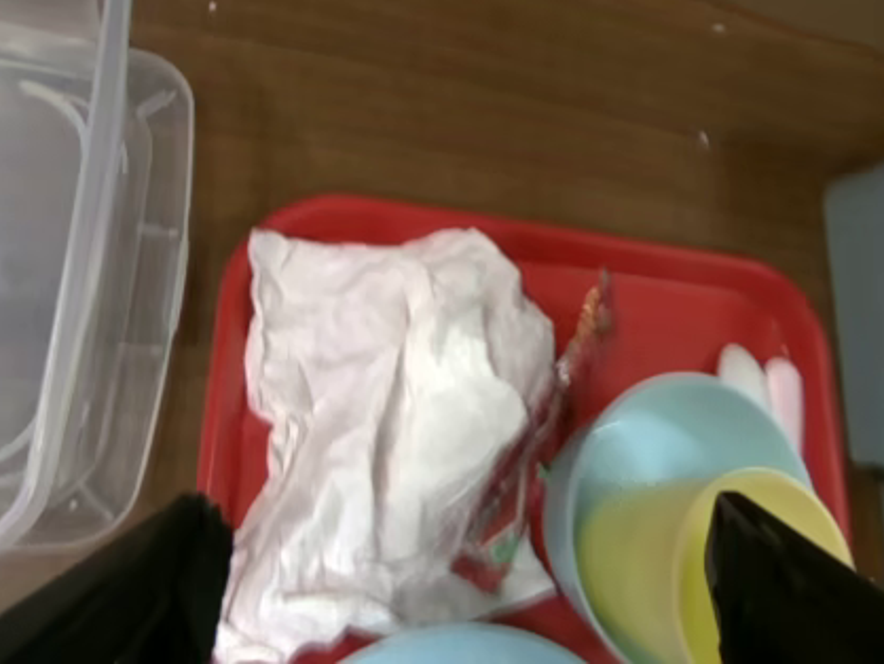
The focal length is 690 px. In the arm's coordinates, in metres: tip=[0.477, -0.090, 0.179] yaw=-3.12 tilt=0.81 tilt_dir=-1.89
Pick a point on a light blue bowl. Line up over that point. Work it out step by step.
Light blue bowl: at (682, 430)
Where the gripper would land: (310, 505)
Gap right in the picture ≈ 0.162 m
Gap up in the picture ≈ 0.033 m
Picture right, in the arm's axes = (cos(yaw), sin(yaw)) = (cos(-3.12), sin(-3.12)) = (-1.000, -0.022)
Picture up, in the arm's axes = (-sin(yaw), cos(yaw)) = (0.022, -1.000)
Move = gap right × picture right + gap up × picture up = 0.162 × (-1.000, -0.022) + 0.033 × (0.022, -1.000) = (-0.161, -0.037) m
New position = tip + move = (0.477, -0.090) + (-0.161, -0.037) = (0.316, -0.127) m
Distance to move = √((-0.161)² + (-0.037)²) = 0.165 m
Lined up to begin with (within 0.02 m)? 0.165 ≥ 0.02, so no
